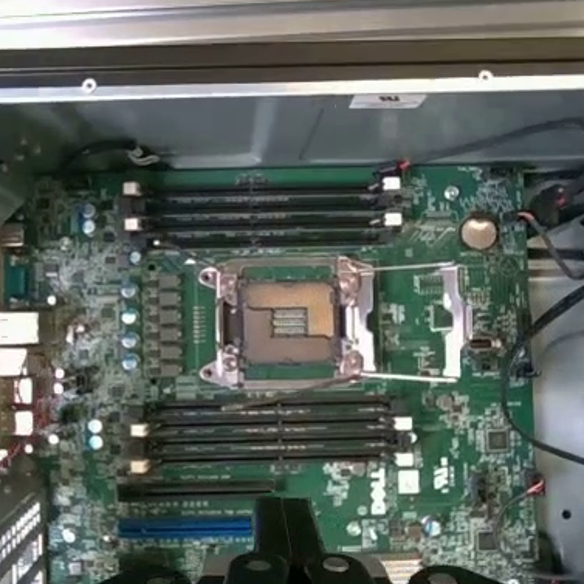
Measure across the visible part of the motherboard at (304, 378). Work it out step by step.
Real size ≈ 27.1 cm
Opposite edges: (37, 387), (498, 372)
Size in pixels = √((498 - 37)² + (387 - 372)²) = 461 px
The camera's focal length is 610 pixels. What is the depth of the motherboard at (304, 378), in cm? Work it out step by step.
Distance from the camera = focal length × real size / size in pixels = 610 × 27.1 / 461 = 35.9 cm
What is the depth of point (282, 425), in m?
0.355
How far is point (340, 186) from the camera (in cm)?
36.0
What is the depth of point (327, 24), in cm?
38.3
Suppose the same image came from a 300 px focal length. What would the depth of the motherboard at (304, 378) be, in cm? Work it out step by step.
Distance from the camera = focal length × real size / size in pixels = 300 × 27.1 / 461 = 17.6 cm
